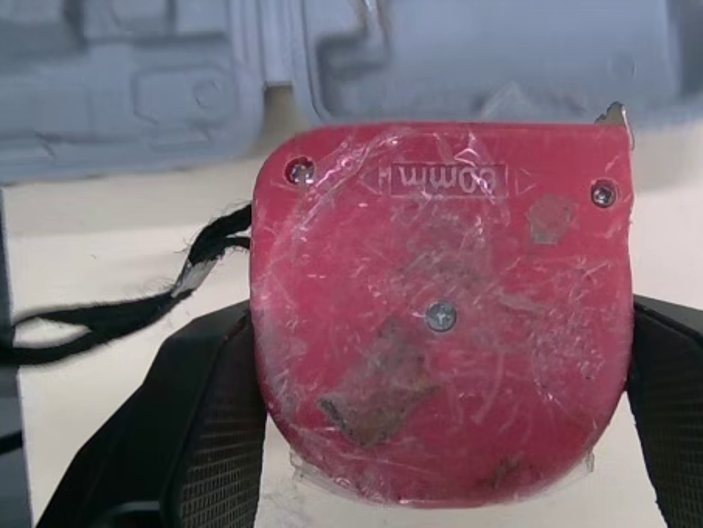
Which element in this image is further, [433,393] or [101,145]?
[101,145]

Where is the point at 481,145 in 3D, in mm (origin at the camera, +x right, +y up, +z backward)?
(19, 18, -90)

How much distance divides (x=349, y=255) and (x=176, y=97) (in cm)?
10.9

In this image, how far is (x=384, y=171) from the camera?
9.0 centimetres

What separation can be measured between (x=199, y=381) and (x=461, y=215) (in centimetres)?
4.3

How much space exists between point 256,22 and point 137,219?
0.07m

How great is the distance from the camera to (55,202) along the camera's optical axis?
182mm

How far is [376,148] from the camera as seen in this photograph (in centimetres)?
9.1

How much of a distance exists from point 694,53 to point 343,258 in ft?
0.47

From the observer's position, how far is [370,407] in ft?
0.29

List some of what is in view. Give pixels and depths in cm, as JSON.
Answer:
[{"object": "red tape measure", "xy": [441, 309], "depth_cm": 8.8}]

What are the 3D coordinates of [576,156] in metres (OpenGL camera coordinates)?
(0.034, 0.016, -0.089)

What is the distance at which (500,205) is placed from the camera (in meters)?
0.09

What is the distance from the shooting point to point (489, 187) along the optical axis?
0.292ft

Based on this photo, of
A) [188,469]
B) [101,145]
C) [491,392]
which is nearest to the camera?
[188,469]

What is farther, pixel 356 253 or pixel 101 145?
pixel 101 145

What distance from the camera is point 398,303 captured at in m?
0.09

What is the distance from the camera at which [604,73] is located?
179 millimetres
